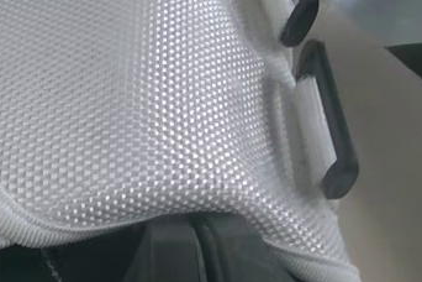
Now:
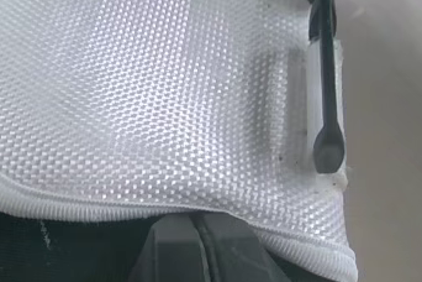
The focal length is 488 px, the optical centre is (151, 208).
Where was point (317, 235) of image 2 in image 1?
[325, 255]
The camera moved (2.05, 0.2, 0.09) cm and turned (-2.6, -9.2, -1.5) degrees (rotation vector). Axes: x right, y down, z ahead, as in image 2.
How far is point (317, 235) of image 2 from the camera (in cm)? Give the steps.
Match in image 1: (325, 255)
Lens distortion: small
Corrected for the turn = (325, 255) rotated by (2.6, 9.2, 1.5) degrees = (418, 241)
Shift in x = 418 − 317 = 101 px
Pixels from centre = 418 − 151 = 267 px
Depth = (focal length × move right − pixels from centre × move ahead) / shift = (488 × 2.05 − 267 × 0.09) / 101 = (1000.4 − 24.03) / 101 = 976.37 / 101 = 9.7 cm
